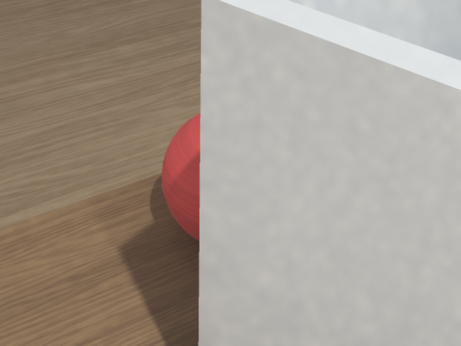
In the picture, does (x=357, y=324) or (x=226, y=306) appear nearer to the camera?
(x=357, y=324)

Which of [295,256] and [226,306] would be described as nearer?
[295,256]

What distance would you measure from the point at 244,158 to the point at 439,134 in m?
0.06

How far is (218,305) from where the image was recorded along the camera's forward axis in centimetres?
21.9

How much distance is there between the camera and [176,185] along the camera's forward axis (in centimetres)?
30.3

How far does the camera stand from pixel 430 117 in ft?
0.44

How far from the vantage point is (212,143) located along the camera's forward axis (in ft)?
0.60

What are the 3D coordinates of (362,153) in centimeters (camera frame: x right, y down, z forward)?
(2.9, -0.4, 15.1)

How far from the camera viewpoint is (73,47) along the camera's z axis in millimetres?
2383

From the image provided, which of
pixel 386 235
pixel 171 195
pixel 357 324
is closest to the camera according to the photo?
pixel 386 235

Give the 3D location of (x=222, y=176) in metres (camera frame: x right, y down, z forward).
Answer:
(-0.002, 0.001, 0.186)

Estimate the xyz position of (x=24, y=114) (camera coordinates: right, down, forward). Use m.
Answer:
(-0.622, -0.175, 2.043)

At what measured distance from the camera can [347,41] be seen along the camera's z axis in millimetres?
142

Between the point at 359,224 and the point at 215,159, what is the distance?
45 mm

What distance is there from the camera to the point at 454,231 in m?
0.14

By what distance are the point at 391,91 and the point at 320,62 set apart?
0.02 meters

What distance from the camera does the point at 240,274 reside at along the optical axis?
7.99 inches

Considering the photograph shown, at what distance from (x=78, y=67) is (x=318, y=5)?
7.156 ft

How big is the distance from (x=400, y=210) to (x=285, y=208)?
0.111ft

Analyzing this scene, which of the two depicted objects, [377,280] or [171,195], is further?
[171,195]

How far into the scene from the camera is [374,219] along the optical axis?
0.16 m

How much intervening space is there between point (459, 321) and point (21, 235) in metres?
0.24

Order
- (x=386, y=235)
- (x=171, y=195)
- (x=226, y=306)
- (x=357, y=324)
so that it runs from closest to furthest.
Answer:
(x=386, y=235)
(x=357, y=324)
(x=226, y=306)
(x=171, y=195)
